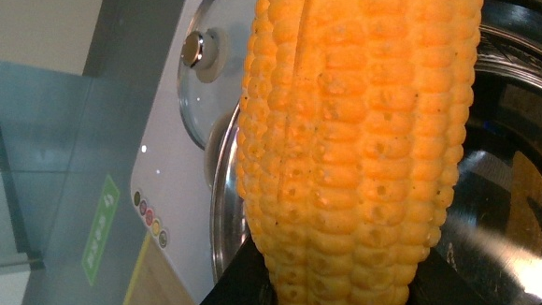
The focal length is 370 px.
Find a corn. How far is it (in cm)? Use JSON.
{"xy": [364, 131], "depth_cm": 6.4}
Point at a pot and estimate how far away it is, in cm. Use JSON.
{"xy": [532, 177], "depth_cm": 20.7}
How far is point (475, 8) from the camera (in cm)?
7.0
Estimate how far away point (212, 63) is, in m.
0.436
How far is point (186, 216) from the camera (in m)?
0.520
